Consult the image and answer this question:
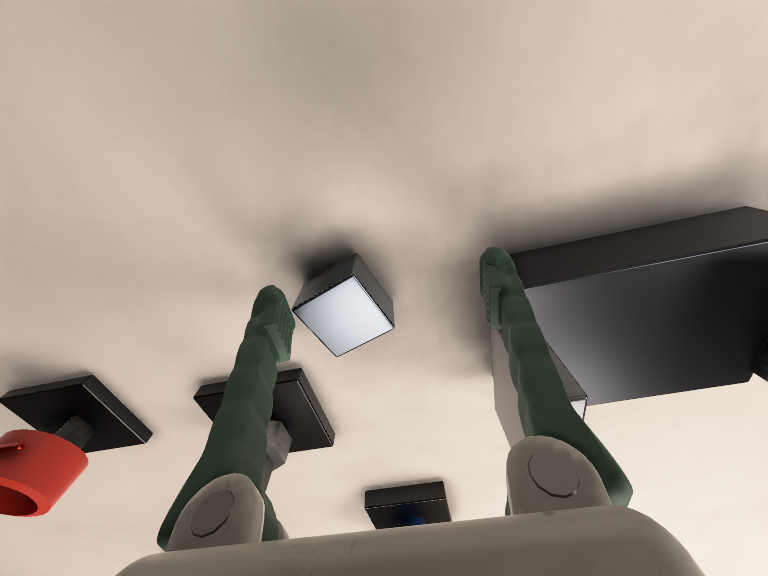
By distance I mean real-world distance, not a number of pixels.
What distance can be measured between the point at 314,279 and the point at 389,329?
0.213 feet

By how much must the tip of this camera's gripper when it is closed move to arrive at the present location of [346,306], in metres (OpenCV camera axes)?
(-0.023, 0.011, 0.007)

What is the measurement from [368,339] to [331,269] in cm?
5.5

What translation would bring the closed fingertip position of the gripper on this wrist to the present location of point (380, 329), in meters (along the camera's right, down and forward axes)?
(-0.001, 0.027, 0.016)

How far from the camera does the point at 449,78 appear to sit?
0.504 feet

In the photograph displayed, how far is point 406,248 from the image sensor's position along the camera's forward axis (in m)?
0.202

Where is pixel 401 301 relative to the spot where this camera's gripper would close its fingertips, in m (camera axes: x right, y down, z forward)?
(0.015, 0.009, 0.047)

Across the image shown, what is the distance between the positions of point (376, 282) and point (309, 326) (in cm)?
5.5

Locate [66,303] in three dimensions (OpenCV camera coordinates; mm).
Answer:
(-245, 12, 222)

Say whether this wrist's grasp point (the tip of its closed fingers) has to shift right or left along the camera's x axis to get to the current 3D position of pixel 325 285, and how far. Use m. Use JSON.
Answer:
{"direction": "left", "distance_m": 0.036}

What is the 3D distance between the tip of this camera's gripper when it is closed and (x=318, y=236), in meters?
0.061

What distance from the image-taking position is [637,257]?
165mm

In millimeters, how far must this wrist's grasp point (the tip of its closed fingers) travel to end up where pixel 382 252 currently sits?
37

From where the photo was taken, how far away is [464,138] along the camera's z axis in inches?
6.61

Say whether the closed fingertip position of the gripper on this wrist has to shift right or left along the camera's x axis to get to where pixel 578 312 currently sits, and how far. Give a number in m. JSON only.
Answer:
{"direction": "right", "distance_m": 0.120}

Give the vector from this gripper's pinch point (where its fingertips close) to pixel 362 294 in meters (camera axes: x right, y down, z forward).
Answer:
(-0.013, 0.003, 0.002)

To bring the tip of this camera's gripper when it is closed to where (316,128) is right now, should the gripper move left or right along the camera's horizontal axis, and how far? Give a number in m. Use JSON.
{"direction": "left", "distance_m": 0.038}

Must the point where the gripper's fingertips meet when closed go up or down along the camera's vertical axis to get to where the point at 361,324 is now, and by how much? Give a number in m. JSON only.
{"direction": "down", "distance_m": 0.023}

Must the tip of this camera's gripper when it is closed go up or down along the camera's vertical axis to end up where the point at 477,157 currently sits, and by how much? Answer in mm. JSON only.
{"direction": "up", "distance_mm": 80}

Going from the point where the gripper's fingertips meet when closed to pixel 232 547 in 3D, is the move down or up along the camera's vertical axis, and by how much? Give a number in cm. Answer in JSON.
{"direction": "down", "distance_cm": 4.7}
